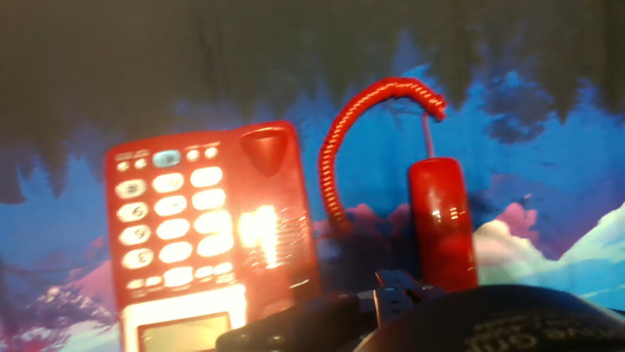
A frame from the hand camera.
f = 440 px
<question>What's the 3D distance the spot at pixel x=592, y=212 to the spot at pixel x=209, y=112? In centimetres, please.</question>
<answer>roughly 36.4 centimetres</answer>
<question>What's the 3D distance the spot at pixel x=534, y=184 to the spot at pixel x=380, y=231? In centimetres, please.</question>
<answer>roughly 14.9 centimetres</answer>
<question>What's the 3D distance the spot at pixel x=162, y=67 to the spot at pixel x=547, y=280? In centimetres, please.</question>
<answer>roughly 40.1 centimetres</answer>
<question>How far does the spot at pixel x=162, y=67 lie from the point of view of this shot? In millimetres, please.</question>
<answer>roughly 387 millimetres</answer>
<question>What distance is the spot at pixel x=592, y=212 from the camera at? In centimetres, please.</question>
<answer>roughly 41.4 centimetres</answer>
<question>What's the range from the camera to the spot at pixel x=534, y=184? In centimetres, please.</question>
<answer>roughly 41.0 centimetres</answer>
